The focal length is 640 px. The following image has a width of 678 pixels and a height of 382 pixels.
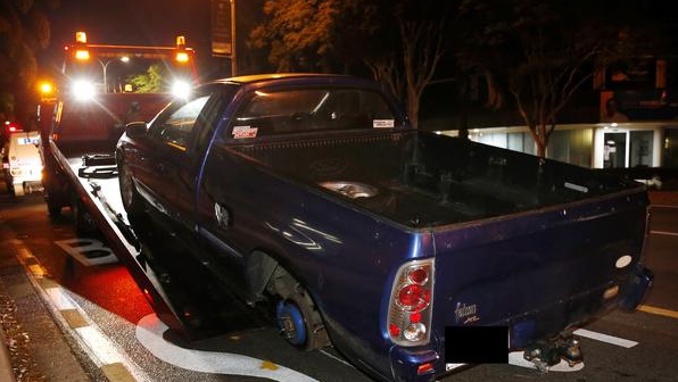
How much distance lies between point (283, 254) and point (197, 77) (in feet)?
31.2

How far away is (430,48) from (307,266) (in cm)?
1942

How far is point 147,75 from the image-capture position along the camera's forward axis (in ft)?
41.7

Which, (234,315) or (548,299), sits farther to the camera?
(234,315)

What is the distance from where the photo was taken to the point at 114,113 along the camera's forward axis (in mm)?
10271

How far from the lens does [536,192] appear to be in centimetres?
475

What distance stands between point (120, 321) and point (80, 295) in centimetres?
111

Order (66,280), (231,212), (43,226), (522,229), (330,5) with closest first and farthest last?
(522,229), (231,212), (66,280), (43,226), (330,5)

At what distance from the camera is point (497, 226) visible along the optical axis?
327cm

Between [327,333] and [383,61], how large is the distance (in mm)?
19136

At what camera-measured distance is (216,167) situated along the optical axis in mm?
4693

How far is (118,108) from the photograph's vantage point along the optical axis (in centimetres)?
1027

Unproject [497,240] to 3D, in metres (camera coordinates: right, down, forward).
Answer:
(0.82, 0.26, 3.28)

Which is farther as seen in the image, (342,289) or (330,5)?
(330,5)

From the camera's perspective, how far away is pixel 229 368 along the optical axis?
4.55 m

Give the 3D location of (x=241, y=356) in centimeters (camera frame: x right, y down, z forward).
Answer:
(-73, 124, 480)

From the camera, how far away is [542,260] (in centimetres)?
350

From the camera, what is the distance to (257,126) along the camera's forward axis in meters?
5.23

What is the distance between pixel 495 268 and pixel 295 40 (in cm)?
1956

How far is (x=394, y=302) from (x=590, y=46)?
17.3m

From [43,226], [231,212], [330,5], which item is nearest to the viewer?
[231,212]

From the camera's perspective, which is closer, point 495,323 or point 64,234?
point 495,323

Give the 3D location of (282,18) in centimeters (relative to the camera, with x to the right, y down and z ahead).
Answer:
(-197, -604, 2238)
